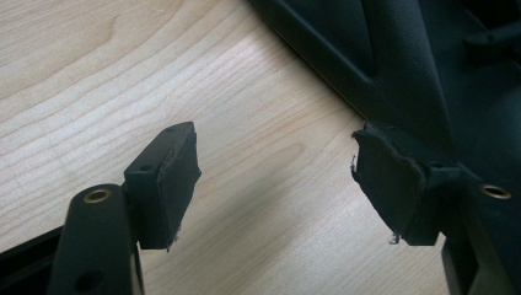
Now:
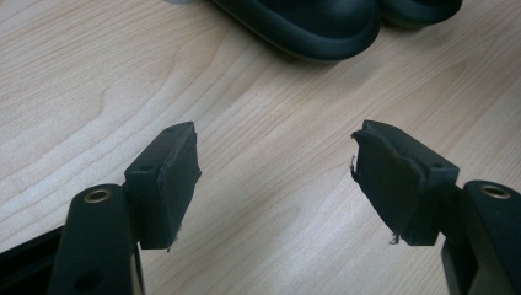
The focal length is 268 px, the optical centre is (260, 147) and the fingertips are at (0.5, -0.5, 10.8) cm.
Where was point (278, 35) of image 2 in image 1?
out of view
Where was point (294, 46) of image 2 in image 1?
out of view
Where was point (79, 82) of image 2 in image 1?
[90, 8]
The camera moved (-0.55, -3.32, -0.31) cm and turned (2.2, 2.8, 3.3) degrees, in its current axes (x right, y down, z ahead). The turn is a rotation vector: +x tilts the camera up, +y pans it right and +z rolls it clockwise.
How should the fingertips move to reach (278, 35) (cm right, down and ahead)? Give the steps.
Same point in image 1: out of view, so can't triangulate
Depth by eye ≈ 16.6 cm
Right of the camera = (x − centre x) × depth / focal length = (278 − 260) × 16.6 / 268 = 1.1 cm
Down from the camera = (y − centre y) × depth / focal length = (35 − 147) × 16.6 / 268 = -6.9 cm
From the fingertips = (right, down, depth) − fingertips = (1.1, -6.9, 16.6) − (0.5, -0.5, 10.8) = (0.6, -6.4, 5.8) cm
If I closed now, would that point be between the fingertips? no
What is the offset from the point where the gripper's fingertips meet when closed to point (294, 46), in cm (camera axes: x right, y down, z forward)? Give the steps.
Same point in image 1: out of view, so can't triangulate
Depth by eye ≈ 16.6 cm
Right of the camera = (x − centre x) × depth / focal length = (294 − 260) × 16.6 / 268 = 2.1 cm
Down from the camera = (y − centre y) × depth / focal length = (46 − 147) × 16.6 / 268 = -6.3 cm
From the fingertips = (right, down, depth) − fingertips = (2.1, -6.3, 16.6) − (0.5, -0.5, 10.8) = (1.6, -5.8, 5.8) cm
If I closed now, would that point be between the fingertips? no
